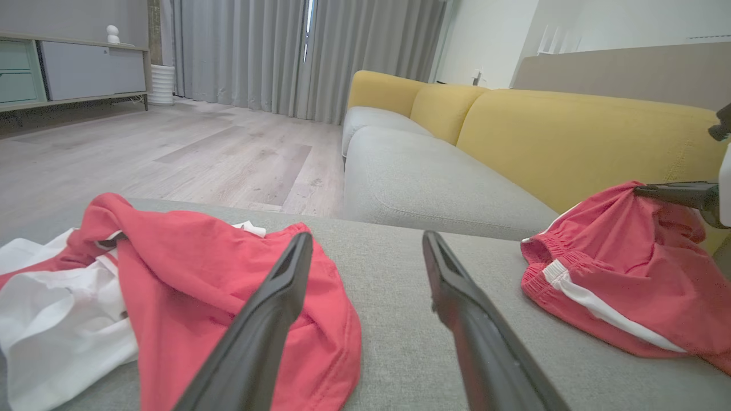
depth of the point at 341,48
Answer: 3.13 metres
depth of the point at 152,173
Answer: 1.26 metres
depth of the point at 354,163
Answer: 1.03 metres
